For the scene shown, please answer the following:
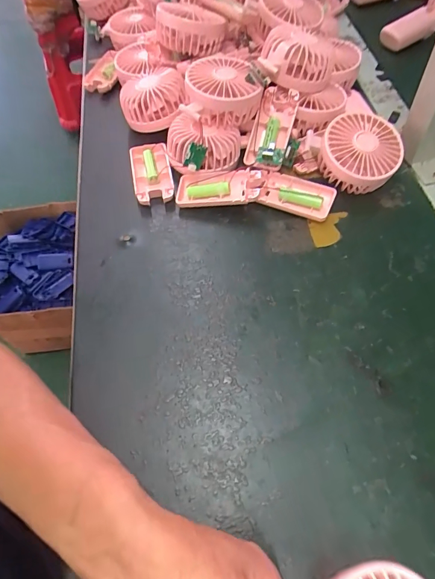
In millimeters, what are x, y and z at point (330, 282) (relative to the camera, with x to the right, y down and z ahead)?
(113, -7, 392)

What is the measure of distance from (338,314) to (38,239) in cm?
95.0

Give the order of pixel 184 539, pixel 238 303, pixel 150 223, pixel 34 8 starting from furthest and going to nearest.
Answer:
pixel 34 8, pixel 150 223, pixel 238 303, pixel 184 539

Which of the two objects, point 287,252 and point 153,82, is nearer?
point 287,252

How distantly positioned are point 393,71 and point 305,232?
47.0cm

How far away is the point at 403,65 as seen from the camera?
2.249 ft

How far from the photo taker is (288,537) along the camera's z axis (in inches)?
11.20

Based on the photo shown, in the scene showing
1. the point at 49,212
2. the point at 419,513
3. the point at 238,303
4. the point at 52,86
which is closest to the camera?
the point at 419,513

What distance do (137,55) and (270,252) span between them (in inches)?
15.06

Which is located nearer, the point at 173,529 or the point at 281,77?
the point at 173,529

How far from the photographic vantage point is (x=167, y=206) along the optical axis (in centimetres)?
45.9

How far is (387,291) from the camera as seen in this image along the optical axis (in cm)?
38.9

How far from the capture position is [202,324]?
0.38 m

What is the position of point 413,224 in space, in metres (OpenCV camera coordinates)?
(0.216, -0.072, 0.431)

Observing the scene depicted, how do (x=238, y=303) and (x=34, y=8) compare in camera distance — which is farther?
(x=34, y=8)

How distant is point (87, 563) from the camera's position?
0.23m

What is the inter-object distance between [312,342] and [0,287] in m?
0.92

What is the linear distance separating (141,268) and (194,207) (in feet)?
0.32

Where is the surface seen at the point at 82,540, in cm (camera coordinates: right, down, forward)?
(-7.9, 14.8, 23.1)

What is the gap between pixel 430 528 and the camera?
28.2cm

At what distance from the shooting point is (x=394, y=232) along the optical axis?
0.43 meters

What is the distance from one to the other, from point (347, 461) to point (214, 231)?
26.3 cm

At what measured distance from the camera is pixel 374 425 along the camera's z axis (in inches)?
12.67
